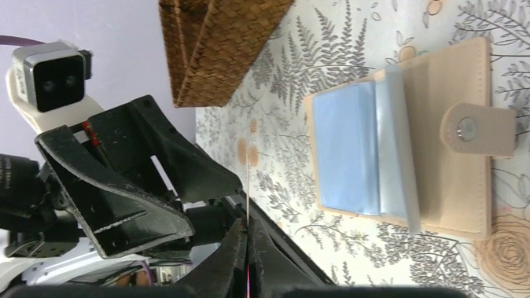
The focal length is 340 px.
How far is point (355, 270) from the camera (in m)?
0.28
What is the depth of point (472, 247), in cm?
18.6
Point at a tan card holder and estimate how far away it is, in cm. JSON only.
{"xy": [461, 130], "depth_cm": 14.1}
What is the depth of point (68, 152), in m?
0.23
